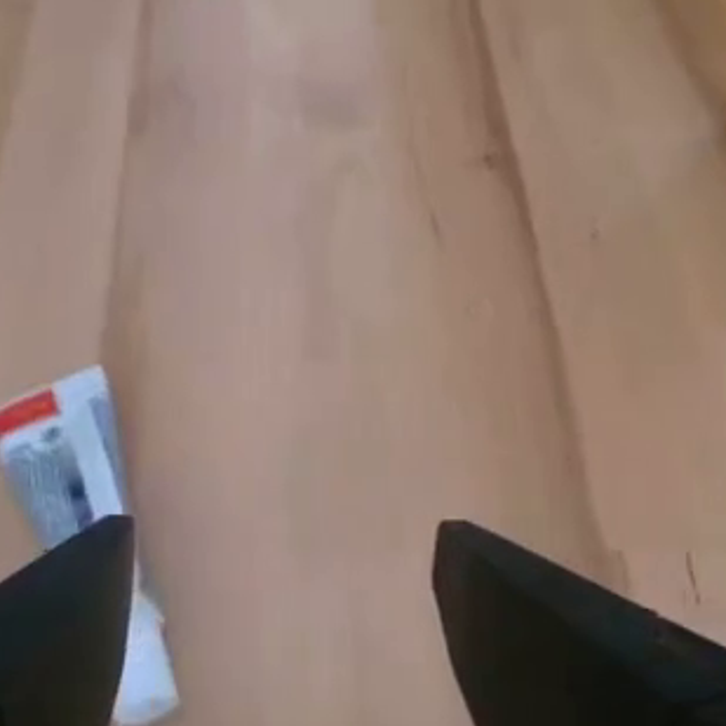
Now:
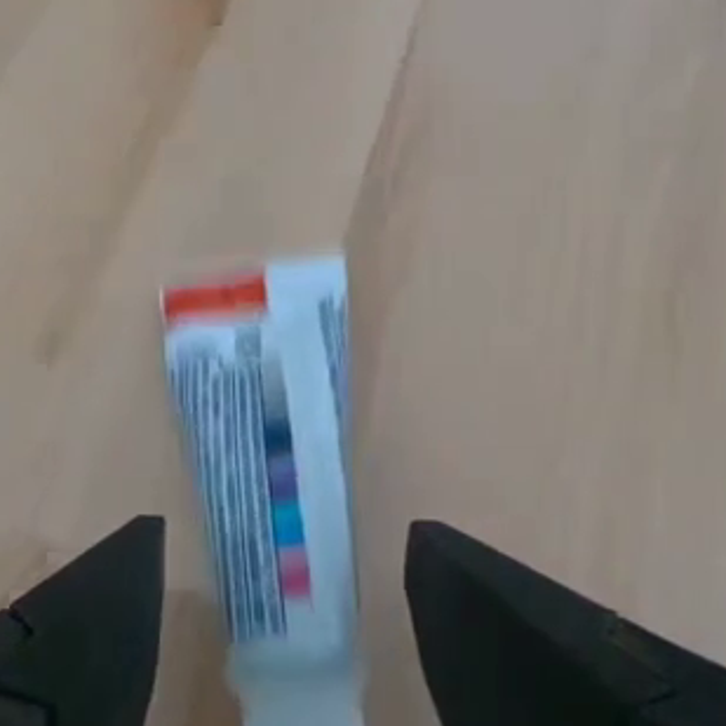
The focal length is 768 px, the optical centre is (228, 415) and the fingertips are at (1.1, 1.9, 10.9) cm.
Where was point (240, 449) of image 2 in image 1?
[55, 504]
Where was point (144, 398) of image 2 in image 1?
out of view
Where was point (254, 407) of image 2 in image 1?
[59, 474]
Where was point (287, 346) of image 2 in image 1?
[74, 431]
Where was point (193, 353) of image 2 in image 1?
[15, 450]
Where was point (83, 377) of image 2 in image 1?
out of view
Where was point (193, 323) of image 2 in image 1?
[12, 431]
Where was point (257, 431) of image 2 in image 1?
[64, 489]
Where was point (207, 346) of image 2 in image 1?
[23, 443]
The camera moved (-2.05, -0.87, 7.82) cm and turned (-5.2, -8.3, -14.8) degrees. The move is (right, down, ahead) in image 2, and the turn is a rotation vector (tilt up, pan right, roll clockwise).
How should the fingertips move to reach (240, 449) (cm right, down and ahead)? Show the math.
Match in image 1: (55, 504)
Lens distortion: small
Without the rotation = (55, 504) rotated by (5.2, 8.3, 14.8) degrees = (161, 402)
Shift in x = 161 - 240 = -79 px
Pixels from centre = 161 - 228 = -67 px
Depth = (focal length * move right - pixels from centre * move ahead) / shift = (768 * (-2.05) - (-67) * 7.82) / (-79) = (-1574.4 - (-523.94)) / (-79) = -1050.46 / (-79) = 13.3 cm
Right of the camera = (x - centre x) * depth / focal length = (240 - 228) * 13.3 / 768 = 0.2 cm
Down from the camera = (y - centre y) * depth / focal length = (449 - 415) * 13.3 / 768 = 0.6 cm
From the fingertips = (right, down, depth) - fingertips = (0.2, 0.6, 13.3) - (1.1, 1.9, 10.9) = (-0.9, -1.3, 2.4) cm
Would closing now pinch that exact spot? no
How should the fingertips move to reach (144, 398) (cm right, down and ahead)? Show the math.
Match in image 1: out of view, so can't triangulate
Depth ~ 14.7 cm
Right of the camera = (x - centre x) * depth / focal length = (144 - 228) * 14.7 / 768 = -1.6 cm
Down from the camera = (y - centre y) * depth / focal length = (398 - 415) * 14.7 / 768 = -0.3 cm
From the fingertips = (right, down, depth) - fingertips = (-1.6, -0.3, 14.7) - (1.1, 1.9, 10.9) = (-2.7, -2.2, 3.8) cm
Would closing now pinch that exact spot? no
